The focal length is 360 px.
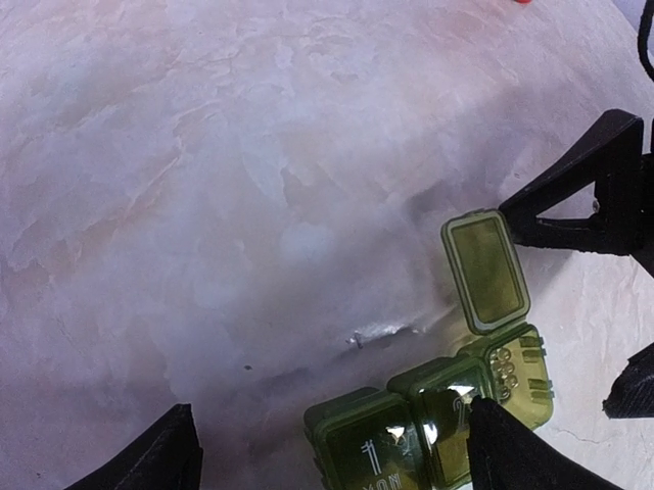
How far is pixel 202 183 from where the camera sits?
0.383 ft

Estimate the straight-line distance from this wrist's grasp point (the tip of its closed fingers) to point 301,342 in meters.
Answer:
0.03

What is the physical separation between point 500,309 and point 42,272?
15.7cm

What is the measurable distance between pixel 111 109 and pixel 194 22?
0.06 meters

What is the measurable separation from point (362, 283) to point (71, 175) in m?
0.11

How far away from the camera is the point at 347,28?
149mm

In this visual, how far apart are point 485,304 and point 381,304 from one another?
0.118ft

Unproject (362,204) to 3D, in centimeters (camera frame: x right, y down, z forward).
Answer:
(1.2, -1.5, 12.9)

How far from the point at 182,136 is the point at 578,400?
0.21 metres

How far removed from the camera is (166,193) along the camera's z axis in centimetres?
11.3

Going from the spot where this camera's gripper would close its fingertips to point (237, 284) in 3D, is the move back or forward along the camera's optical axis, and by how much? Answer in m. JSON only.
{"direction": "forward", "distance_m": 0.018}

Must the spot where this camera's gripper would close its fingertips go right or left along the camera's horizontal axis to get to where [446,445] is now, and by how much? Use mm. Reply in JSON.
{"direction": "right", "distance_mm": 33}

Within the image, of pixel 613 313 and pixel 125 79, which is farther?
pixel 613 313

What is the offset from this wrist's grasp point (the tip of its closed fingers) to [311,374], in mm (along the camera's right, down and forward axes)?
(-7, -9, 17)

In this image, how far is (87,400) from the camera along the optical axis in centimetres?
9.1

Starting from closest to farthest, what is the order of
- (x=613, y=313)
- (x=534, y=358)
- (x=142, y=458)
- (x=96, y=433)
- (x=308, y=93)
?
(x=142, y=458) → (x=96, y=433) → (x=534, y=358) → (x=308, y=93) → (x=613, y=313)

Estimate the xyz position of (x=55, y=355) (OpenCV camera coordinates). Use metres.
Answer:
(-0.089, 0.036, 0.091)

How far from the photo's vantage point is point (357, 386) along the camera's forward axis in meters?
0.11

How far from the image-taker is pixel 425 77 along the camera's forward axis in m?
0.15

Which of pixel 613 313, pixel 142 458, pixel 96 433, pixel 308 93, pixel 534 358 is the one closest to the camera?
pixel 142 458

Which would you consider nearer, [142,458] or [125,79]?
[142,458]

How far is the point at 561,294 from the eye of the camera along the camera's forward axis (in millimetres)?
146

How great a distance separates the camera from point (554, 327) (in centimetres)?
14.1

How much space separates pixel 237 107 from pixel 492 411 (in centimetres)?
13.0

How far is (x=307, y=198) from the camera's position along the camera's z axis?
0.409ft

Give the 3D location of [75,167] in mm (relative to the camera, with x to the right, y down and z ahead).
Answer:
(-91, -28, 106)
